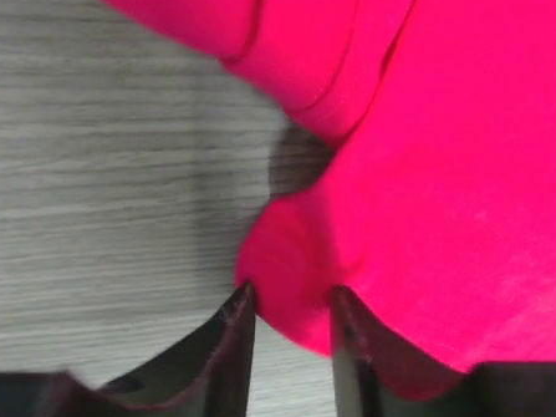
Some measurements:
How far off is pixel <271, 235> from whoever took this picture, in cm? Answer: 14.2 centimeters
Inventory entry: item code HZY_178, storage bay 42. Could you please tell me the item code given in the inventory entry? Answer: HZY_178
depth from camera for the red cloth near <504, 158>
(Unit: cm) Answer: 14.6 centimeters
Please report the distance between the lens and pixel <208, 242>. (Unit: cm) Answer: 14.3 centimeters
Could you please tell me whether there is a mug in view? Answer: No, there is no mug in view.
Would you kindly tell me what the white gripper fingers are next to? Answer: The fingers are black, and they're next to a cloth.
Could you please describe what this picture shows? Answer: A black two-fingered gripper is positioned at the edge of a bright pinkish-red cloth lying on a grey, wood-grained surface.
